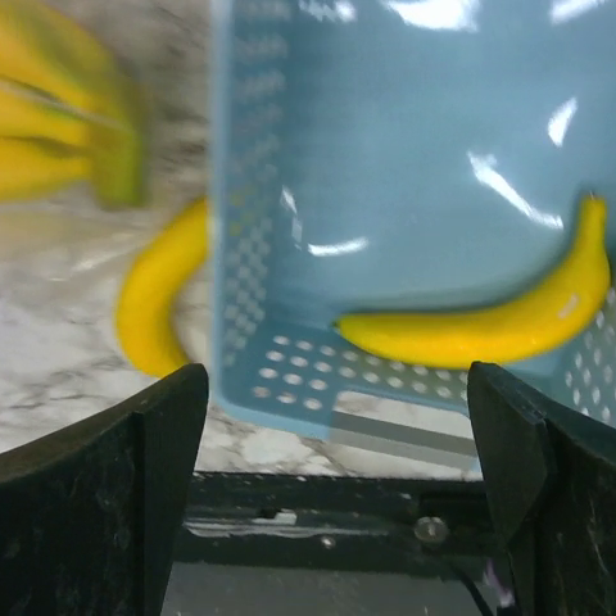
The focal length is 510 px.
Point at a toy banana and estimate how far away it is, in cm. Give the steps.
Pixel: (510, 333)
Opposite edges: (393, 360), (606, 255)
Apparent size = √((606 - 393)² + (360 - 255)²) = 237 px
Physical size ≈ 12.9 cm
Distance from the camera = focal length · physical size / apparent size = 510 · 12.9 / 237 = 27.8 cm
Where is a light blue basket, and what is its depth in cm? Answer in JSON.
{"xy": [407, 148], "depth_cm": 26.6}
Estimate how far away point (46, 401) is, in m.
0.402
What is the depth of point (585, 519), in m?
0.075
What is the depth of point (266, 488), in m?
0.425
